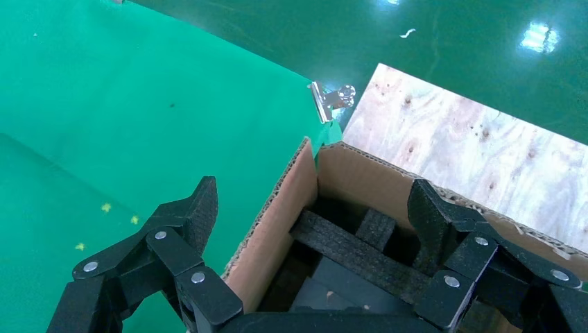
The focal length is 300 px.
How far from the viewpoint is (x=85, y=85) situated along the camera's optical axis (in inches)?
21.65

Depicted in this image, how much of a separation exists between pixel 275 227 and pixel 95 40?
53.2 centimetres

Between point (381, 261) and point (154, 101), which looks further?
point (154, 101)

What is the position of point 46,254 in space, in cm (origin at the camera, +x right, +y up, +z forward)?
(-40.0, -13.7, 48.1)

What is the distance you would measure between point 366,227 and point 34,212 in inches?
21.29

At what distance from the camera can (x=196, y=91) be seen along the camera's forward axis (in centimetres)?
52.2

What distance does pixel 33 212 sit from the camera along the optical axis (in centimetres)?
50.1

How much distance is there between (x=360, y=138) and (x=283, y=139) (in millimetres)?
124

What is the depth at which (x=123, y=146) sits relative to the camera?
515 mm

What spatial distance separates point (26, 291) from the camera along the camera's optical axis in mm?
470

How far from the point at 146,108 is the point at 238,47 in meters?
0.193

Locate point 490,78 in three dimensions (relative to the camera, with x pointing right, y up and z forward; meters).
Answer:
(0.307, 0.144, 0.473)

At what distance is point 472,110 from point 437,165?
0.104m

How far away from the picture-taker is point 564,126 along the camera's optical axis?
0.444 m

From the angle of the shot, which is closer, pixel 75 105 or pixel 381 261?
pixel 381 261

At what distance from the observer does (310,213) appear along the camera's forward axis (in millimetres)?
399

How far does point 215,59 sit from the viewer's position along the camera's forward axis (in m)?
0.533

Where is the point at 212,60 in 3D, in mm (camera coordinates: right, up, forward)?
(-147, 193, 532)

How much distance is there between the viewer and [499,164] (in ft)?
1.459

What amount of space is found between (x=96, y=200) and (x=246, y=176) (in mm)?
256

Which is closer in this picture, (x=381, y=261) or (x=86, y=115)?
(x=381, y=261)
